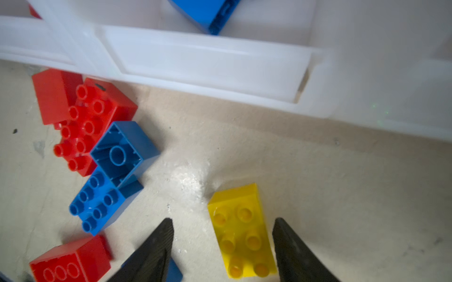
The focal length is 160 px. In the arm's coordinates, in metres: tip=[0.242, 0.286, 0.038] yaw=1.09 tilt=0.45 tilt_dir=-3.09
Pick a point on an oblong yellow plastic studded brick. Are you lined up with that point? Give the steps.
Oblong yellow plastic studded brick: at (241, 232)
Spot straight below the gripper: (222, 227)
Gap right in the image ≈ 0.011 m
Gap up in the image ≈ -0.002 m
Image right, in the arm's axes = (cos(yaw), sin(yaw)) = (cos(1.09), sin(1.09)) = (0.462, 0.887)
Image up, in the arm's axes = (-sin(yaw), cos(yaw)) = (-0.887, 0.462)
Move = gap right × image right + gap up × image up = 0.011 × (0.462, 0.887) + (-0.002) × (-0.887, 0.462) = (0.007, 0.009) m
Goal = tip + move = (0.242, 0.286) + (0.007, 0.009) = (0.249, 0.295) m
Length of the move = √(0.007² + 0.009²) = 0.011 m
Lined up (within 0.02 m)? 0.011 < 0.02, so yes
